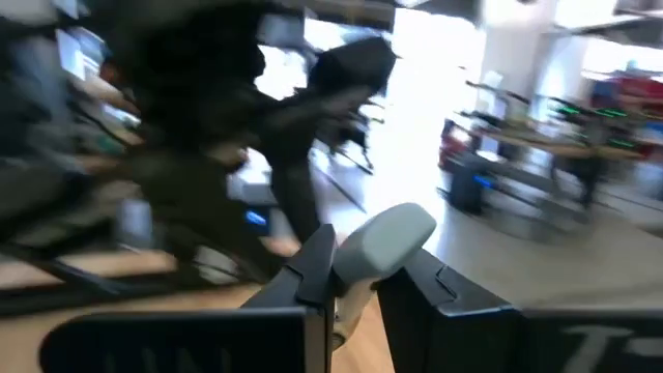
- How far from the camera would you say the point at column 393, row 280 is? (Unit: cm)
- ~8.1 cm.
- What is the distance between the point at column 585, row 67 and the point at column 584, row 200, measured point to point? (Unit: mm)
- ~2035 mm.
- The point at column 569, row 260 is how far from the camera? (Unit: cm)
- ~280.8 cm.
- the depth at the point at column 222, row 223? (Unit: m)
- ~0.138 m.
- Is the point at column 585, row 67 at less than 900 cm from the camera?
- Yes.
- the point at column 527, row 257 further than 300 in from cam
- No.
